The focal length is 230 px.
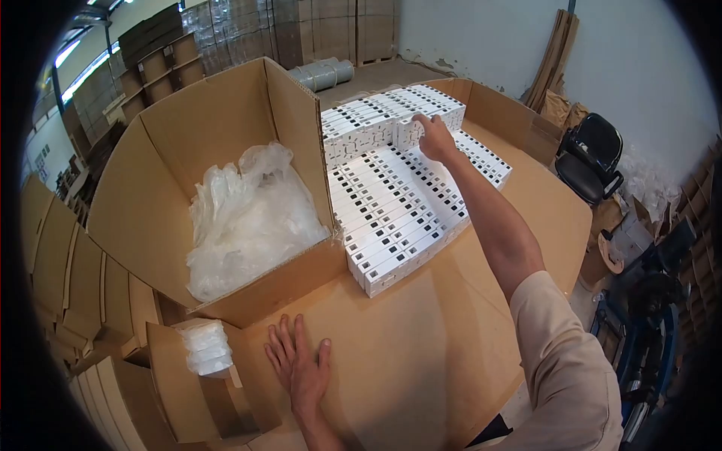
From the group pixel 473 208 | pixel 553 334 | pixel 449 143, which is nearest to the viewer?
pixel 553 334

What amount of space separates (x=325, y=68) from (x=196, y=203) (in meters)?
3.009

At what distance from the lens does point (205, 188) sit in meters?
0.374

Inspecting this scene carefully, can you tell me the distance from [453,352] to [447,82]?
35.89 inches

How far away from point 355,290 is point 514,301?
309mm

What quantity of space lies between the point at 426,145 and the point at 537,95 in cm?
323.5

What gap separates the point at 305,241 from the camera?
44.4 cm

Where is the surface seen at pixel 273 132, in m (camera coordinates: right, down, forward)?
(-0.233, -0.176, 0.467)

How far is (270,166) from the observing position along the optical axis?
43.0 cm

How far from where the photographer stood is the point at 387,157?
58.3 centimetres

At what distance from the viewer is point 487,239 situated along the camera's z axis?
31.7 cm

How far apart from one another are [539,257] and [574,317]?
0.101 meters

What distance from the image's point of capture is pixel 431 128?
47.0 centimetres

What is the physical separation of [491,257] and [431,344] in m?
0.206

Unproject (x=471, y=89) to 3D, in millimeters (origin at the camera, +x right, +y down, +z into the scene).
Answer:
(408, -518, 830)

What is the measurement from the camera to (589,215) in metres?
0.587

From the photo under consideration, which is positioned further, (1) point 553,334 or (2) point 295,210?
(2) point 295,210

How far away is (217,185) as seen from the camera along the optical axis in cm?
36.6

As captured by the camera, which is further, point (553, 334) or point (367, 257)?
point (367, 257)

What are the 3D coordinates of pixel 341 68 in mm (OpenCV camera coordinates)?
(-485, -1975, 2771)

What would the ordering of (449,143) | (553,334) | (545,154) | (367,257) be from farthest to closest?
1. (545,154)
2. (449,143)
3. (367,257)
4. (553,334)

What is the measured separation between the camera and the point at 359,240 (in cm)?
42.6

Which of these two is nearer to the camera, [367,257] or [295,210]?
[367,257]
